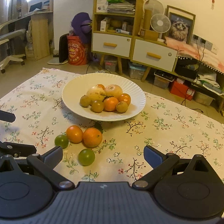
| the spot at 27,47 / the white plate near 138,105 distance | 187.5 centimetres. |
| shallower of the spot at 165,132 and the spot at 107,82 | The spot at 165,132. |
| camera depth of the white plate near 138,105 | 30.0 centimetres. |
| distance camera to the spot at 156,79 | 110.5 centimetres. |
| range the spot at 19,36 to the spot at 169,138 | 201.0 centimetres. |
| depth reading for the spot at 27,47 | 135.8 centimetres. |
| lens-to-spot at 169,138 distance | 26.9 centimetres. |
